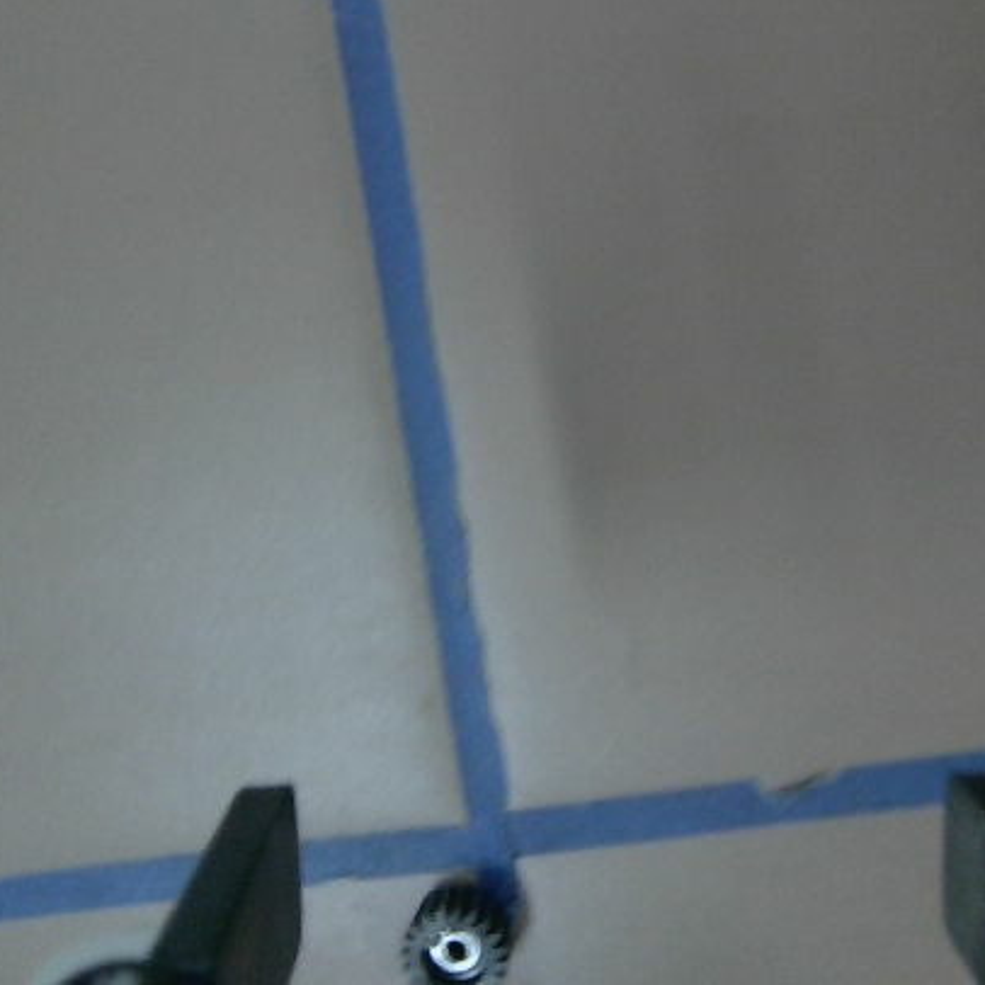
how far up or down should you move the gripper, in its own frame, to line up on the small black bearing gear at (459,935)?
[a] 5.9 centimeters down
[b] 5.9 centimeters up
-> [a] 5.9 centimeters down
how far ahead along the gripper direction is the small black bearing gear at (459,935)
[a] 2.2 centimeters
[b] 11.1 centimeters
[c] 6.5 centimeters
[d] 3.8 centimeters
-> [c] 6.5 centimeters
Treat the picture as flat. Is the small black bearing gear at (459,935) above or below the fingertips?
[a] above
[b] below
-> [b] below
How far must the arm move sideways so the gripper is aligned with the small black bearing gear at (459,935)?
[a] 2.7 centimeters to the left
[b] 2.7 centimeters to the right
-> [a] 2.7 centimeters to the left
